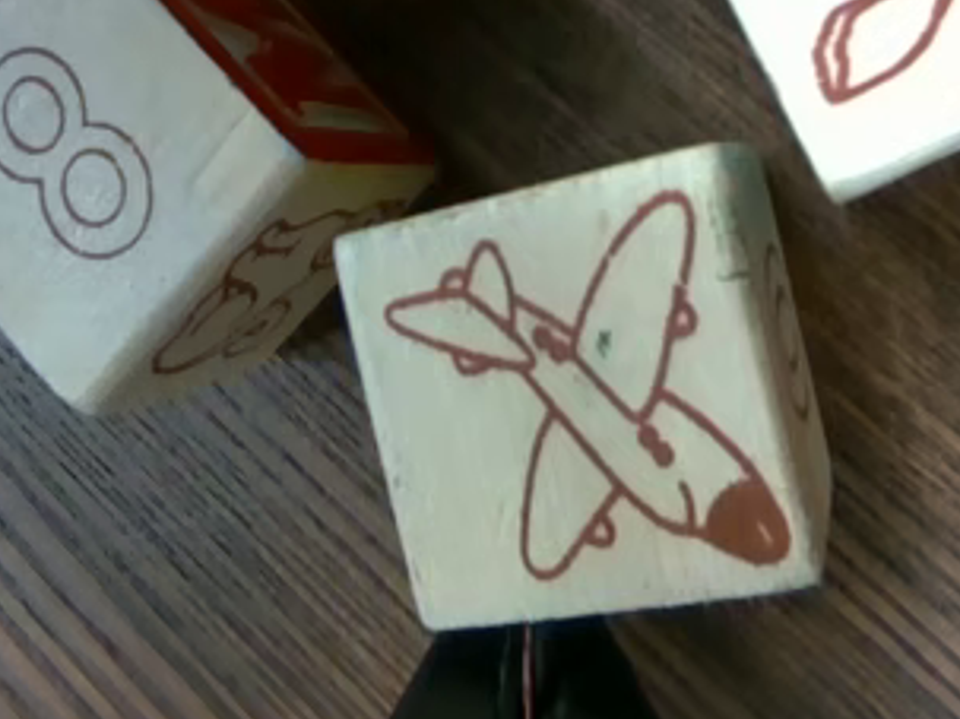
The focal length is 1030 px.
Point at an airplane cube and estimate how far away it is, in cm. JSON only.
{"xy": [568, 308], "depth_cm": 7.0}
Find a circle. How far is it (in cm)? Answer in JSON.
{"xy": [96, 178], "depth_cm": 8.0}
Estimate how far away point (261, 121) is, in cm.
7.6
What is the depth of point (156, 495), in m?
0.118
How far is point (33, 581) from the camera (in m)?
0.124
